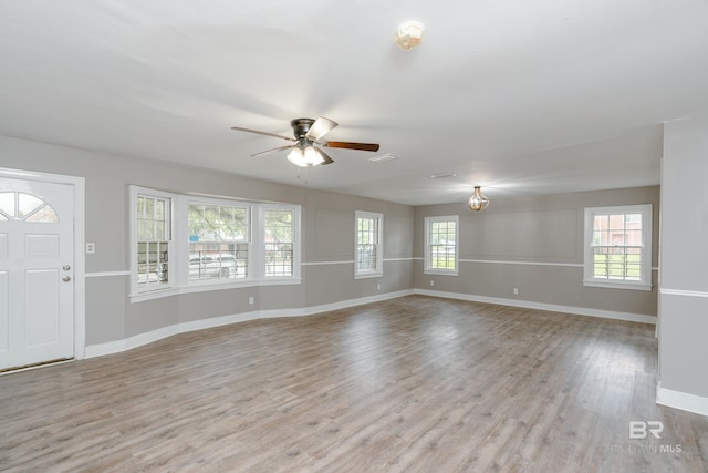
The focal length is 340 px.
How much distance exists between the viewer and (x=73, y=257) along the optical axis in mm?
3924

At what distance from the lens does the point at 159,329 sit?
4.76 meters

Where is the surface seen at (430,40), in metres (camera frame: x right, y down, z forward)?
(0.40, -1.02, 1.76)

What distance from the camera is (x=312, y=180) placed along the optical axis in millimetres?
5629

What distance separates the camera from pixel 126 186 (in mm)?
4324

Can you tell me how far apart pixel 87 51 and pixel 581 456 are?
3.89m

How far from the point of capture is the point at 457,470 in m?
2.08

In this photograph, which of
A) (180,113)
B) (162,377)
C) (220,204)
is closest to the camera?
(180,113)

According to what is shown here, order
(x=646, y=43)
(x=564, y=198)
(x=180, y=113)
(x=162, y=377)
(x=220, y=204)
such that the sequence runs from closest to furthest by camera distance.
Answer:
(x=646, y=43) → (x=180, y=113) → (x=162, y=377) → (x=220, y=204) → (x=564, y=198)

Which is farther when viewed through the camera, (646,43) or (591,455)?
(591,455)

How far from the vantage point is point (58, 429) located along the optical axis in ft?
8.20

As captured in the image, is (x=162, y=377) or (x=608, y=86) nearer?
(x=608, y=86)

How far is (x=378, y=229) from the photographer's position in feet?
26.7

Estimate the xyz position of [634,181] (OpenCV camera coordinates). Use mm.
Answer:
(4514, -890, 5418)

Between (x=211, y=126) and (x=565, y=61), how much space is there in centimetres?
278

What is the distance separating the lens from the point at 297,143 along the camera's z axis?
2.94 m

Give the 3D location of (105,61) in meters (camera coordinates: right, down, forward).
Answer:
(-1.46, -1.03, 1.98)

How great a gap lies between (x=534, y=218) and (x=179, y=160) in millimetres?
6781

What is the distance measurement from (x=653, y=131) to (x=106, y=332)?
6261mm

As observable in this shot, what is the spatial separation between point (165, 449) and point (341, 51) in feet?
9.06

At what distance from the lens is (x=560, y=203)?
22.4 feet

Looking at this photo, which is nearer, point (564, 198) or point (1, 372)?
point (1, 372)

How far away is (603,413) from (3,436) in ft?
15.0
